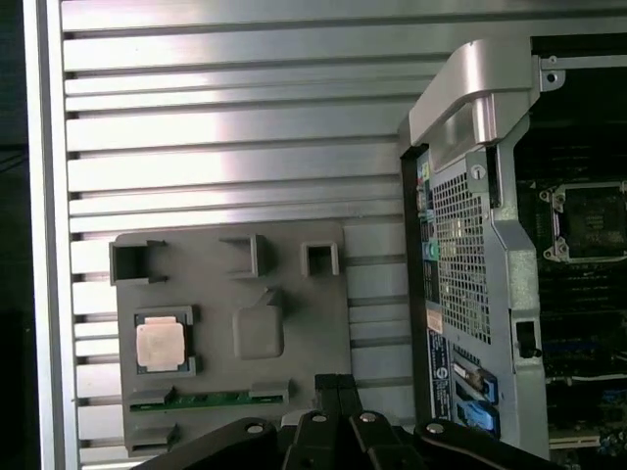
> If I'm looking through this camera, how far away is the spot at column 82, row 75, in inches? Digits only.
15.0
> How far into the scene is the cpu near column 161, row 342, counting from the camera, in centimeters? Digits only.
35.1
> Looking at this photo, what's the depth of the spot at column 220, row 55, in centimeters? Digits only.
38.3
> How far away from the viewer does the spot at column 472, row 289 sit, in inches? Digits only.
10.2
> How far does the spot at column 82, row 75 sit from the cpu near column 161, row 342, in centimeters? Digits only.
27.3
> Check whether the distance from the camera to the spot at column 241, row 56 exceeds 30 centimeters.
Yes.
